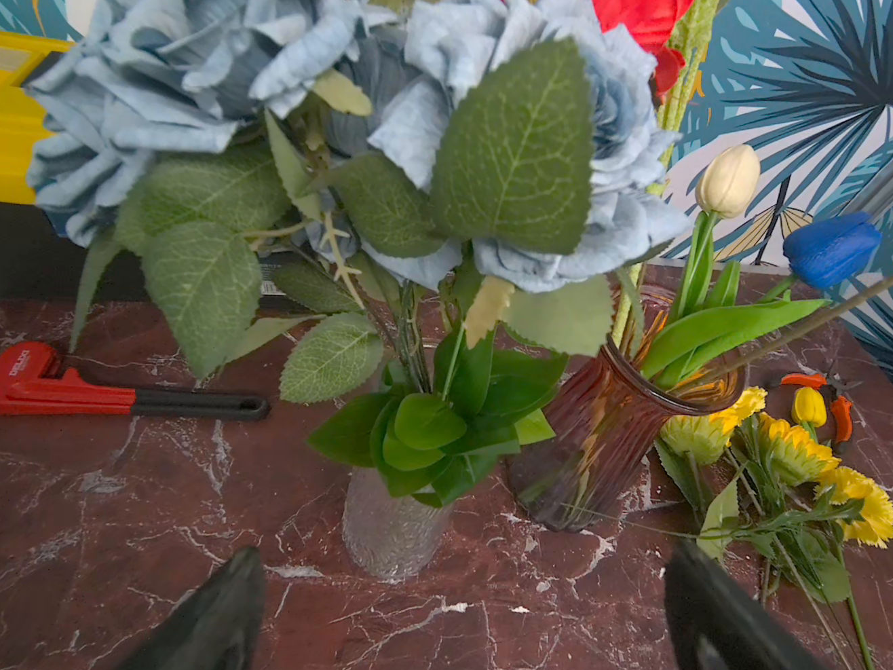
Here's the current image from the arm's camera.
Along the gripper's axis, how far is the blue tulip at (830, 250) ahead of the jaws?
17.2 centimeters along the approach axis.

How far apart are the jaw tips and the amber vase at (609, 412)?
It measures 24.4 centimeters.

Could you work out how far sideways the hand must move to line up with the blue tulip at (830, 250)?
Roughly 20.0 centimeters right.

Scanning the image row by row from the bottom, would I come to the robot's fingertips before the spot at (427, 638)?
No.

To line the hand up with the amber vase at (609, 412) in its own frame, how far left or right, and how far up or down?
The gripper should go 10.0 centimeters right and 11.9 centimeters down.

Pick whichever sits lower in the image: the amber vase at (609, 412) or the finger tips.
The finger tips are lower in the image.

